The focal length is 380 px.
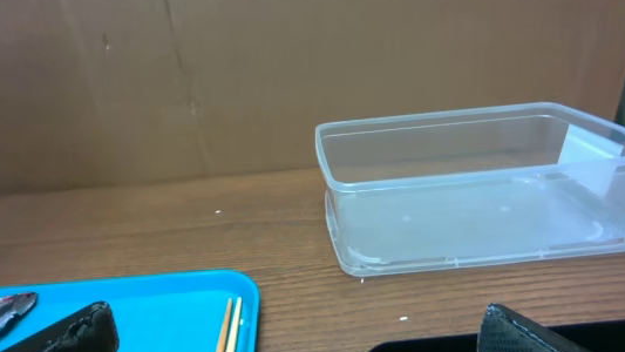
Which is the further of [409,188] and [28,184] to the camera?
[28,184]

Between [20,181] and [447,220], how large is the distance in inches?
27.27

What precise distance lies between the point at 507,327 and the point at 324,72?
1.734ft

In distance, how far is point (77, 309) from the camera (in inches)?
14.40

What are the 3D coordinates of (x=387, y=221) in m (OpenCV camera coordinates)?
(0.070, 0.043, 0.362)

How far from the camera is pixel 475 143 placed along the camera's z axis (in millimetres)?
517

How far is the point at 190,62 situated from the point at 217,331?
39.7 centimetres

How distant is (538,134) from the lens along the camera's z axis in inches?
20.31

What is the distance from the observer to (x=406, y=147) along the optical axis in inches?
20.00

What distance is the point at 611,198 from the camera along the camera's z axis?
1.220ft

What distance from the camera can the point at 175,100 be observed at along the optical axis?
0.58 metres

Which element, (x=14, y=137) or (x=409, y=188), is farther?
(x=14, y=137)

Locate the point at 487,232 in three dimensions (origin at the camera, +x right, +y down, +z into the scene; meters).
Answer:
(0.172, 0.056, 0.382)

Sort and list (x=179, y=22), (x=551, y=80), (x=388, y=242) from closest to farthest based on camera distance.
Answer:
(x=388, y=242) → (x=179, y=22) → (x=551, y=80)

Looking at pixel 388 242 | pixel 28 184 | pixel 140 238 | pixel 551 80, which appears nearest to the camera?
pixel 388 242

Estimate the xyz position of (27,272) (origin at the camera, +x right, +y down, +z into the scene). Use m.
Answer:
(-0.339, 0.115, 0.432)

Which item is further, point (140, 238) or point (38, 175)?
point (38, 175)

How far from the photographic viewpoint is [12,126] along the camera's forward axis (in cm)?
59.2

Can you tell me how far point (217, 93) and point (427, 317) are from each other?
0.43m

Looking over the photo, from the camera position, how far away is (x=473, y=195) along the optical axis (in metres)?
0.35

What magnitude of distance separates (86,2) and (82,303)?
0.41 metres

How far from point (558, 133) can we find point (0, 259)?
72.9 cm

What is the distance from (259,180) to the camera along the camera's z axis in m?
0.62
